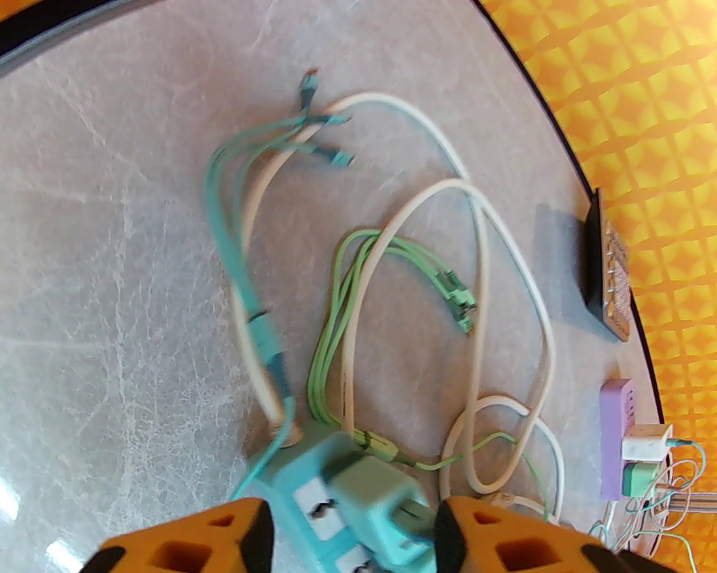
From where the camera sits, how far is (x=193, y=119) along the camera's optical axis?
0.729 ft

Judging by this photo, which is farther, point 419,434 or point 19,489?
point 419,434

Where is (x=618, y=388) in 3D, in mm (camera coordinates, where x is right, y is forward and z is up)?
(310, 441, -119)

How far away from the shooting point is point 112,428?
0.583ft

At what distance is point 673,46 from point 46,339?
61.0cm

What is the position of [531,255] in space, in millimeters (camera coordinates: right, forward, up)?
(163, 391, 30)

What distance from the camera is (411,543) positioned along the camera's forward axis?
16.0 cm

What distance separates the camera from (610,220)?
481 mm

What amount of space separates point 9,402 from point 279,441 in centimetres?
13.8

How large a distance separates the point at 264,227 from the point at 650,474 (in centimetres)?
50.4

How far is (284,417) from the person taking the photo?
0.220 m

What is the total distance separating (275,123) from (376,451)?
0.205 metres

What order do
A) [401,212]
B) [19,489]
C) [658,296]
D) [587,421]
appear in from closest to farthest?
[19,489], [401,212], [587,421], [658,296]

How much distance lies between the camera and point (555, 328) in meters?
0.404

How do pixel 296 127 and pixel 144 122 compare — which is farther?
pixel 296 127

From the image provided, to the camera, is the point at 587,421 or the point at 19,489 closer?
the point at 19,489

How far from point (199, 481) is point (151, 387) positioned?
2.17 inches

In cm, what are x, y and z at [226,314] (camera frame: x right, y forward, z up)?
(-6.8, 22.1, -1.5)

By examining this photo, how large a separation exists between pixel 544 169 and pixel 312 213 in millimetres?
303

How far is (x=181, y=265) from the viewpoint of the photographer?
0.210 meters

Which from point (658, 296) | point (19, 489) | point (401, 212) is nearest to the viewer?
point (19, 489)

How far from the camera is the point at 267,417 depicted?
0.225 meters

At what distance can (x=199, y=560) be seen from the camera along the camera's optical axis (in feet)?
0.226
